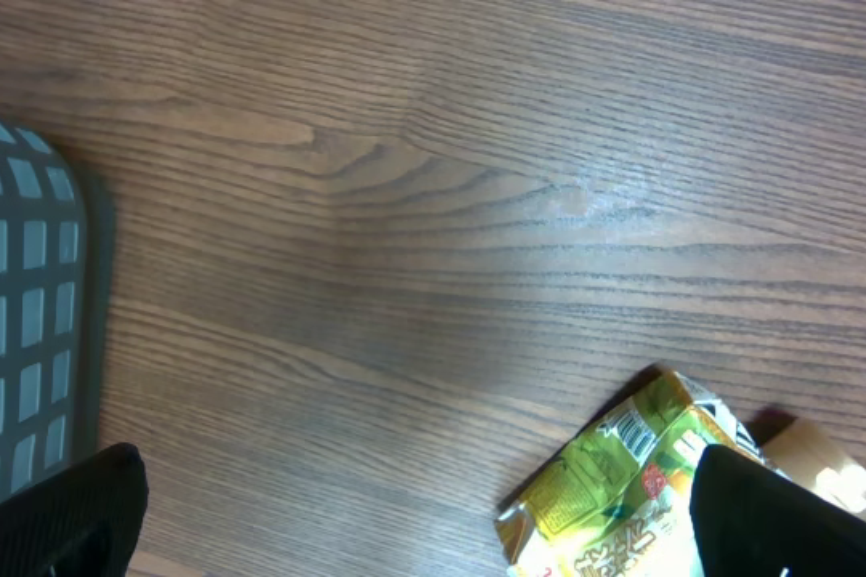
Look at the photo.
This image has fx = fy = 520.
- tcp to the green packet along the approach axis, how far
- 10.9 centimetres
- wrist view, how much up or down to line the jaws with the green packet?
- down: 14.4 centimetres
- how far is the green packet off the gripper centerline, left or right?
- right: 9.2 centimetres
